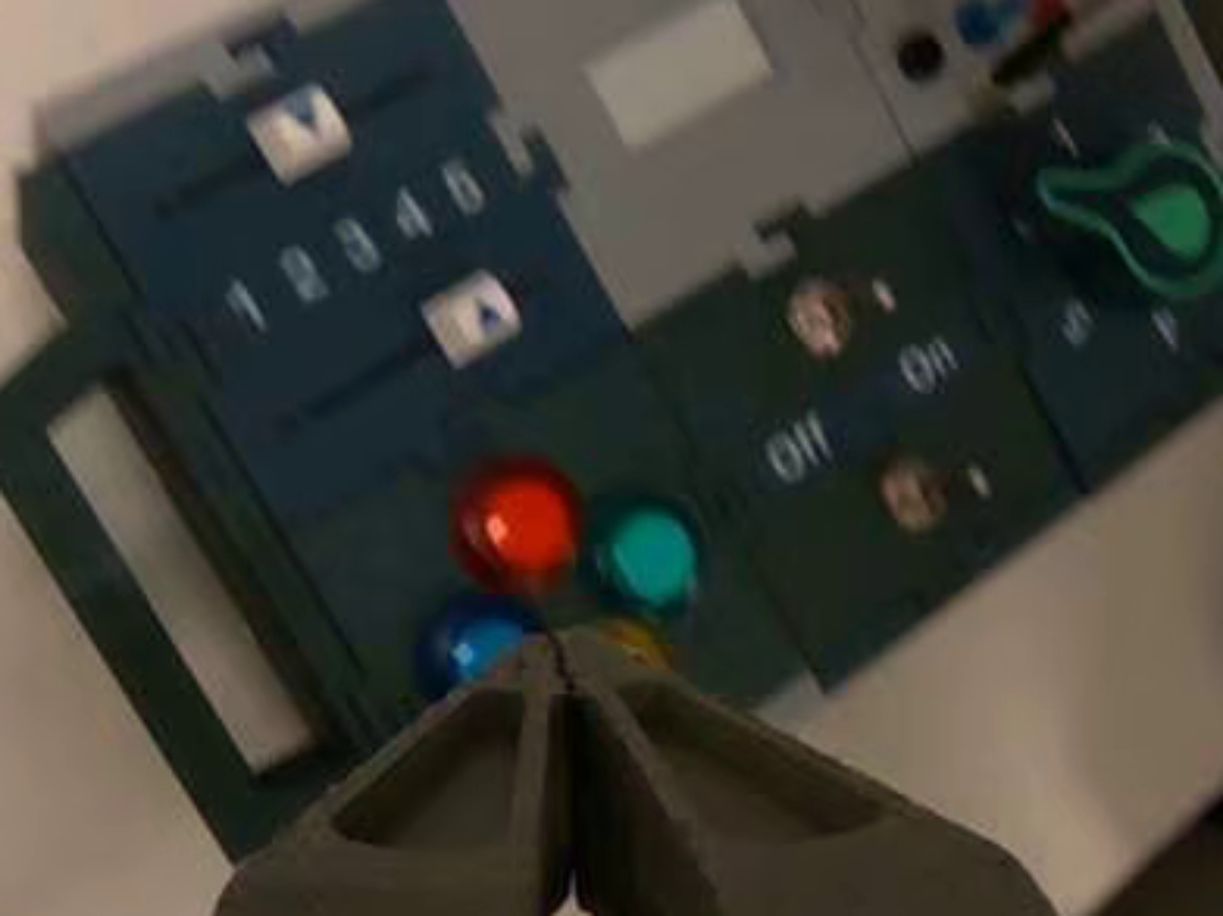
The green button near (642, 554) is roughly 2.5 cm across.
